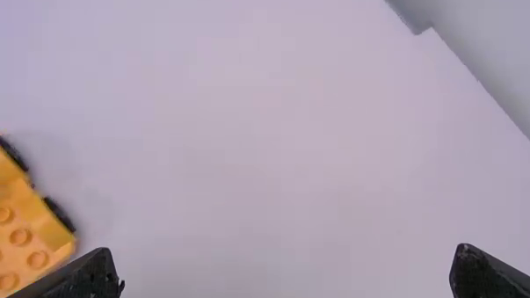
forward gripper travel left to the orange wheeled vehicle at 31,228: 0.074 m
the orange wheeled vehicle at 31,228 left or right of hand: left
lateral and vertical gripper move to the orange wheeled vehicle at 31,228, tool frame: left 0.137 m, then down 0.051 m
